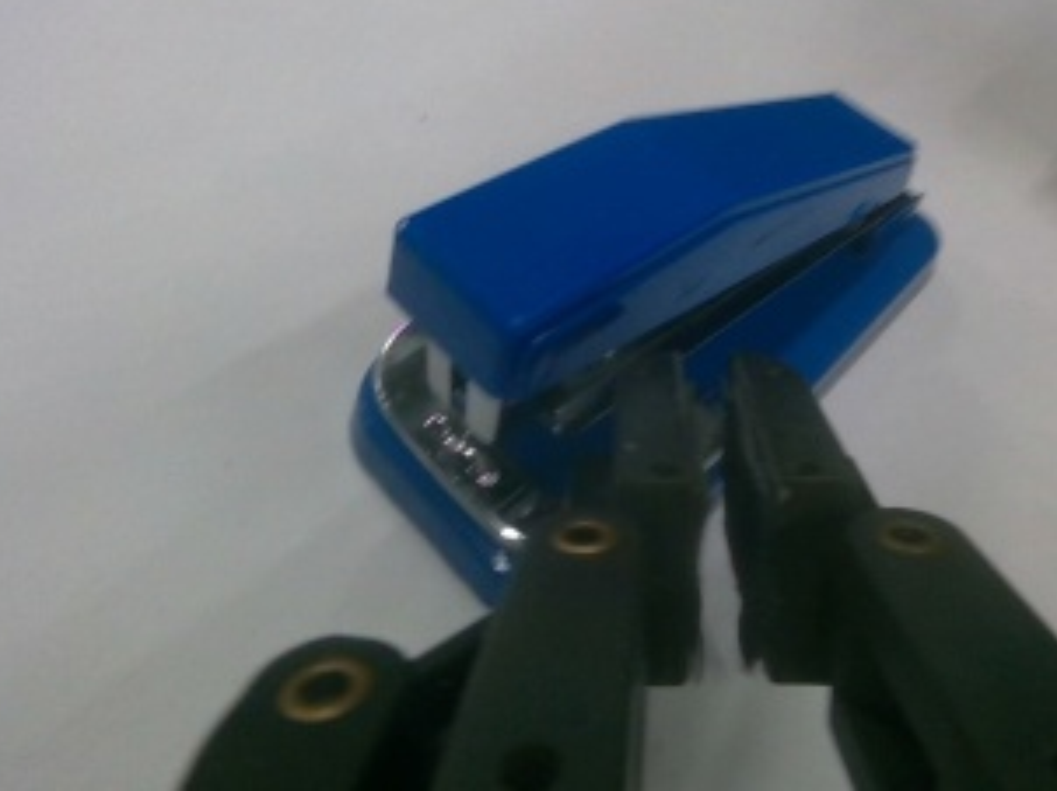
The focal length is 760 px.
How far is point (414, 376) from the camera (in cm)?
12.2
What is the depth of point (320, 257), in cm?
15.6
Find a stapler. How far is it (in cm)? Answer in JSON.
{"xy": [715, 236], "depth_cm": 10.4}
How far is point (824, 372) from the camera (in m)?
0.15
